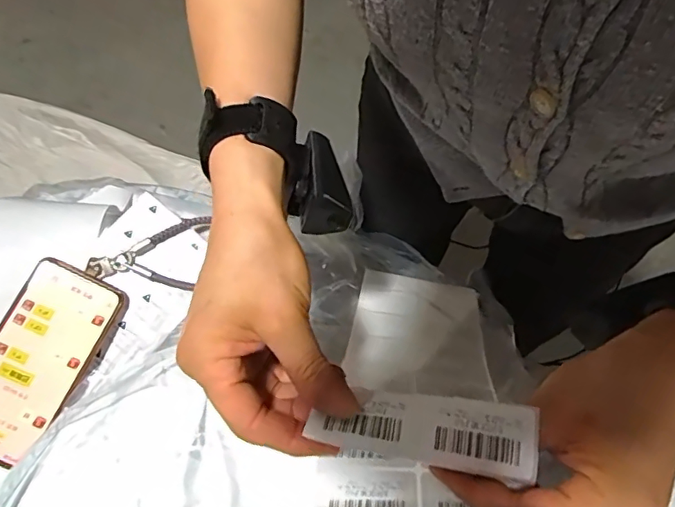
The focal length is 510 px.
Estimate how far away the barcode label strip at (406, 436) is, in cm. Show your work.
Opposite edges: (310, 413), (538, 451)
Physical size ~ 10.7 cm
Size in pixels = sqrt((538 - 310)**2 + (451 - 413)**2) = 231 px
Depth = focal length * physical size / size in pixels = 510 * 10.7 / 231 = 23.6 cm
